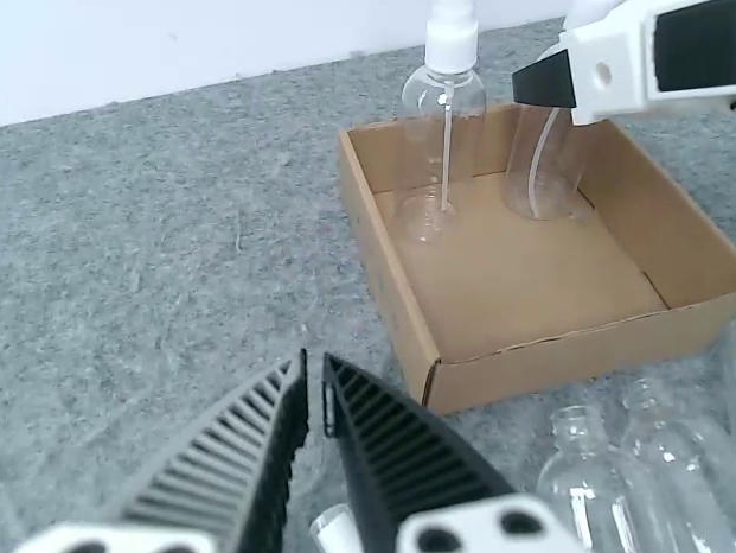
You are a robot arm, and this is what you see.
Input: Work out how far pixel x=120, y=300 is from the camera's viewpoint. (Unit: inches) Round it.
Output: 12
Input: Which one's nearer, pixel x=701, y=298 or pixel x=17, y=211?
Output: pixel x=701, y=298
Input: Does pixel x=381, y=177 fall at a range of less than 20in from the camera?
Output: Yes
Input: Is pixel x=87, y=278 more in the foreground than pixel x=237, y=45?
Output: Yes
